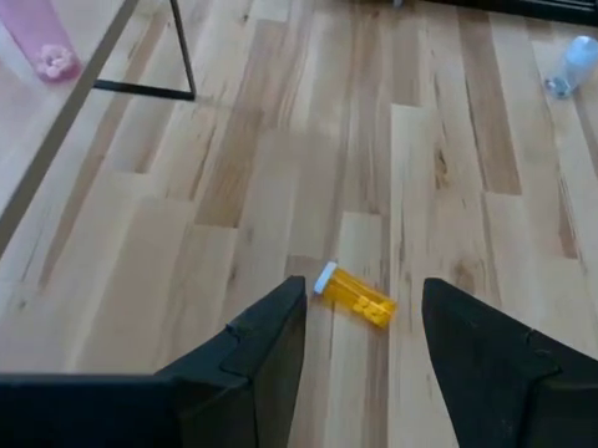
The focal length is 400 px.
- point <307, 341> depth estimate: 31 cm.
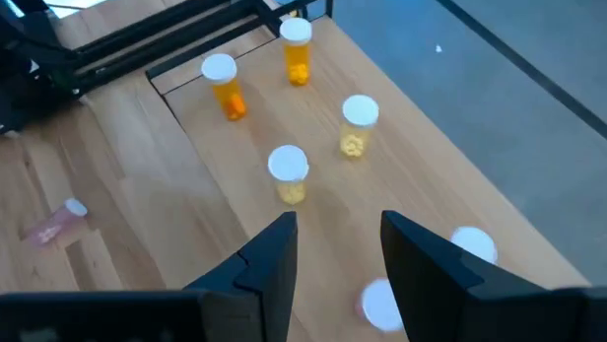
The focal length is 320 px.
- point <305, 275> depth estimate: 24 cm.
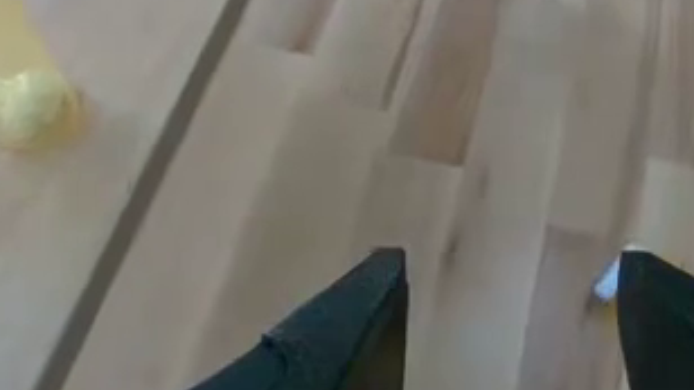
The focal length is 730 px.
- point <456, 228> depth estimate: 34 cm.
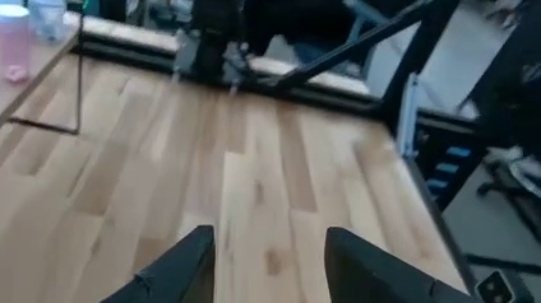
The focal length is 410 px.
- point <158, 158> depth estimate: 55 cm.
